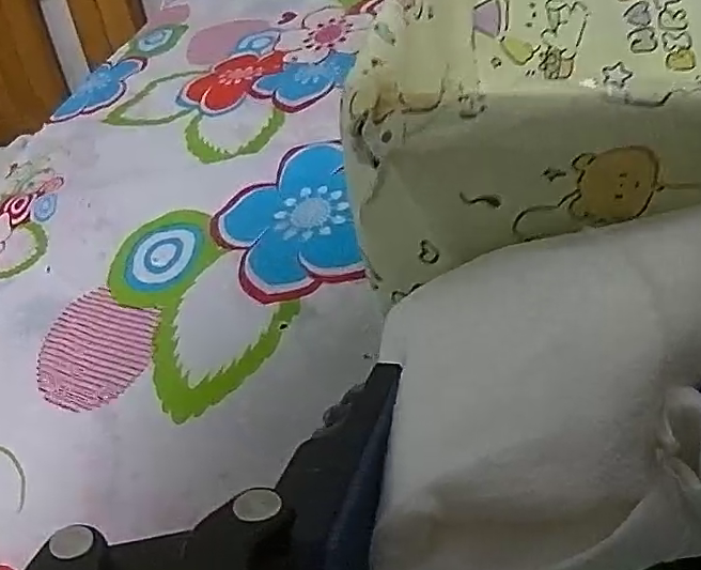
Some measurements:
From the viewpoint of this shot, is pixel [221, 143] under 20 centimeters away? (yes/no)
no
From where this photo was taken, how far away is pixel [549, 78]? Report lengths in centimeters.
Close to 26.9 centimeters.
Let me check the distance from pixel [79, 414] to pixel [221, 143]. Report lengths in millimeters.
Around 158 millimeters, point to point.
